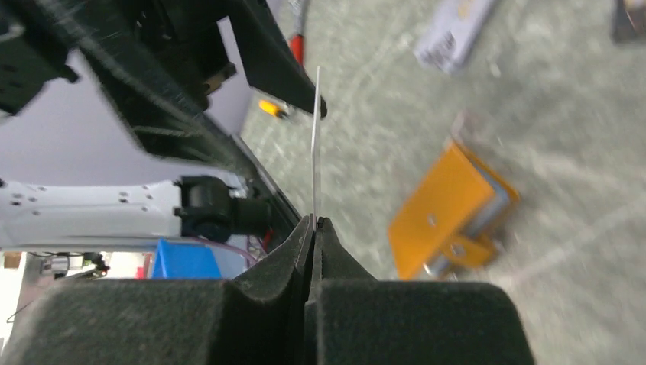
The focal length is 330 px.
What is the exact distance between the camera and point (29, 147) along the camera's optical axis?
0.599 metres

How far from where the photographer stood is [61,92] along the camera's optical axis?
0.581m

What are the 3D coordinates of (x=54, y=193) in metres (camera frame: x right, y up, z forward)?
(-0.318, -0.013, 0.395)

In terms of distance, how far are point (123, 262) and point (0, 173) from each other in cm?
81.7

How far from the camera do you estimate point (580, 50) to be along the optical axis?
221 mm

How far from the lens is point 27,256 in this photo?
825 millimetres

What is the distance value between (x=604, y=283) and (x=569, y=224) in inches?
1.53

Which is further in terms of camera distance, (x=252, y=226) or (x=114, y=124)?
(x=114, y=124)

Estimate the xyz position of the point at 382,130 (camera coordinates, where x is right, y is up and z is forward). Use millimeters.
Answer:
(67, 58, 370)

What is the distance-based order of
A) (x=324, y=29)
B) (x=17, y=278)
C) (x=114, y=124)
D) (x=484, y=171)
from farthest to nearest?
1. (x=17, y=278)
2. (x=114, y=124)
3. (x=324, y=29)
4. (x=484, y=171)

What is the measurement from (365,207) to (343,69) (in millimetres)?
196

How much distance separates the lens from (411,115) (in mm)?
337

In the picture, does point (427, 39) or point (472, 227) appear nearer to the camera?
point (472, 227)

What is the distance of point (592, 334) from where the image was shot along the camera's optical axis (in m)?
0.196

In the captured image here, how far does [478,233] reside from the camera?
0.249 metres

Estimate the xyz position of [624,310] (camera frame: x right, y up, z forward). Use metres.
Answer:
(0.173, -0.074, 0.186)

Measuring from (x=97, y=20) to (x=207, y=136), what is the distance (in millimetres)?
70

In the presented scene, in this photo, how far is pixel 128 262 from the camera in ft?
4.360

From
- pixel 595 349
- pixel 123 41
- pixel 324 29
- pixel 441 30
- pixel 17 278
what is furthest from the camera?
pixel 17 278

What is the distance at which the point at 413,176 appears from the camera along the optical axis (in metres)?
0.324

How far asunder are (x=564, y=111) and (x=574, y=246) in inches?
3.60

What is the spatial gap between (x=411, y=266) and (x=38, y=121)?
0.680 metres

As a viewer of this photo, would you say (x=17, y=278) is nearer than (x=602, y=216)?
No
